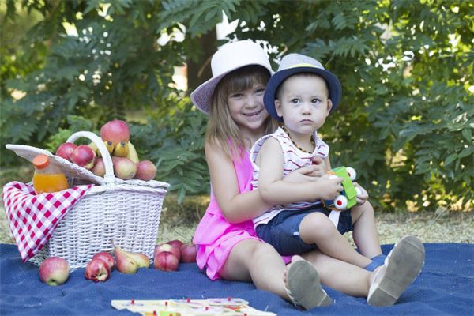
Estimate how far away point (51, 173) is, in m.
3.148
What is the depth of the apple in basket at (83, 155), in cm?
318.4
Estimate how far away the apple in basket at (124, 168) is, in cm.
323.6
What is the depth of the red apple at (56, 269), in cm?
296.1
